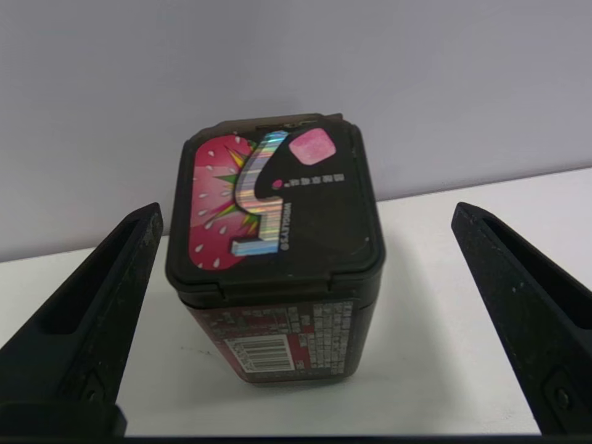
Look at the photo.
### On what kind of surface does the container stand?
It stands on a plain, flat white surface.

### Depth of the surface at (148, 175) from the viewer?
About 148 mm.

### I want to know how far the dark box @ (274, 246) is from the camera.
About 75 mm.

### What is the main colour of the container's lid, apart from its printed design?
Black

### How far is the surface at (477, 185) from me, looking through this camera?
About 188 mm.

### How far does the camera sit from the surface at (100, 232)?
About 171 mm.

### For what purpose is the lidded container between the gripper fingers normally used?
It is normally used to hold small sweets, such as chewing gum.

